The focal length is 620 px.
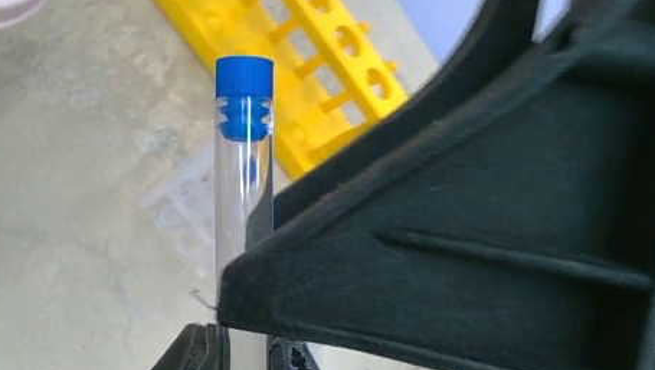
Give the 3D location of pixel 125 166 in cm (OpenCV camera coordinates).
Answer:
(-11.7, -1.1, 35.2)

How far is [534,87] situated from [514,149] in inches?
0.49

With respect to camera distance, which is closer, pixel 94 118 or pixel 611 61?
pixel 611 61

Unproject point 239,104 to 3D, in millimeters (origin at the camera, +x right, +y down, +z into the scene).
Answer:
(-18, -16, 129)

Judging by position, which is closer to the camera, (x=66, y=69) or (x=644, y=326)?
(x=644, y=326)

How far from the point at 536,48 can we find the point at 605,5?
0.56 inches

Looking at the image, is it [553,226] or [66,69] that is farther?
[66,69]

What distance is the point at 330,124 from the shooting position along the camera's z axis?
1.543ft

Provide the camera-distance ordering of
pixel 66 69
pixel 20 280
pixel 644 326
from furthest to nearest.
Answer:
1. pixel 66 69
2. pixel 20 280
3. pixel 644 326

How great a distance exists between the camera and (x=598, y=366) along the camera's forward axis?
0.383 feet

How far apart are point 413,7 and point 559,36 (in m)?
0.555

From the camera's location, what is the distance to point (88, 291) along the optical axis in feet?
1.011

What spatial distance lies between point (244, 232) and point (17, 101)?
247mm

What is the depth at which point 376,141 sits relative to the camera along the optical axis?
183mm

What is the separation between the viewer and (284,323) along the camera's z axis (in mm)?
121

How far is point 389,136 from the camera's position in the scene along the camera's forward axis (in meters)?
0.181

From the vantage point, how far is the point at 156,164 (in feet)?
1.204

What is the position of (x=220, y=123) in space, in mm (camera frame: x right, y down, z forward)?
(-23, -13, 130)

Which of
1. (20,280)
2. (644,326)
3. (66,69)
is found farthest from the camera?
(66,69)

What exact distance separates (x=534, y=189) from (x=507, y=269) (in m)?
0.016

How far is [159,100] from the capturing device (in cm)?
38.6

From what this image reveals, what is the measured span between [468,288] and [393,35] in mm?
517

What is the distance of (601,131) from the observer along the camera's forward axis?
0.118 meters
